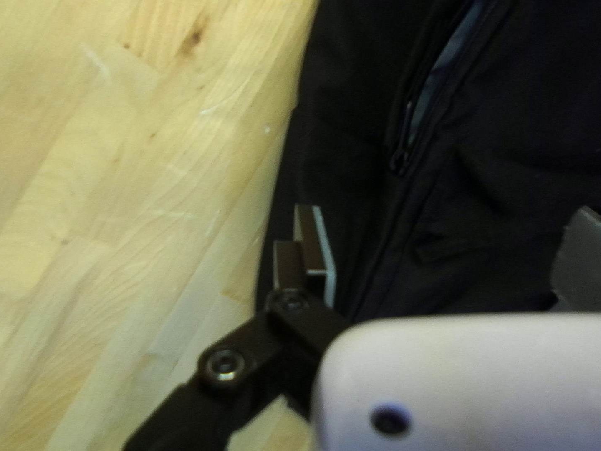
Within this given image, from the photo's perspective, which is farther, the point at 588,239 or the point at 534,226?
the point at 534,226

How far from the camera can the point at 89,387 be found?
26.2 cm

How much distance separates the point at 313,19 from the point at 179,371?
249 mm

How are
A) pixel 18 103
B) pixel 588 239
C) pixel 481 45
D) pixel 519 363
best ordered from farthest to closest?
pixel 481 45 → pixel 18 103 → pixel 588 239 → pixel 519 363

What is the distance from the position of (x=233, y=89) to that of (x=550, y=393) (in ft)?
0.735

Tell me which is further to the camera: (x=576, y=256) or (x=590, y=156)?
(x=590, y=156)

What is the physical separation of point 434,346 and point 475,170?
0.667 ft

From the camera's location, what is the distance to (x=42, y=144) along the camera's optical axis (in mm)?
201

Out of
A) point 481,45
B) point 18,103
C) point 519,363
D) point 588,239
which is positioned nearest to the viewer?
point 519,363

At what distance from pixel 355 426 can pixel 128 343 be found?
23.4 centimetres

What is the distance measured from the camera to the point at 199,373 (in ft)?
0.331

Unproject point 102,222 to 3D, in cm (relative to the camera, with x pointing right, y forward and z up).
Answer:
(-10.9, 23.2, 0.2)

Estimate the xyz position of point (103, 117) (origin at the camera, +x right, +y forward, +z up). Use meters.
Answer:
(-0.100, 0.214, 0.055)

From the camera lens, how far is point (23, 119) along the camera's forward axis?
0.632 ft

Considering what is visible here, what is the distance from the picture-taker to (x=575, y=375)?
3.02 inches

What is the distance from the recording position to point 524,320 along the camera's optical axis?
95 mm

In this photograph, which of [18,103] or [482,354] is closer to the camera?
[482,354]

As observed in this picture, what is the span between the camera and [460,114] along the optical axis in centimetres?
25.6

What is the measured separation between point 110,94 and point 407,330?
191 mm

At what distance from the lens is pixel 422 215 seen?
0.269 metres

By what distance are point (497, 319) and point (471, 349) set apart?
0.048 feet

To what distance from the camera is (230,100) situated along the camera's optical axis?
25.5cm

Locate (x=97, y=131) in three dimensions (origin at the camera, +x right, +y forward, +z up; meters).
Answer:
(-0.104, 0.215, 0.048)
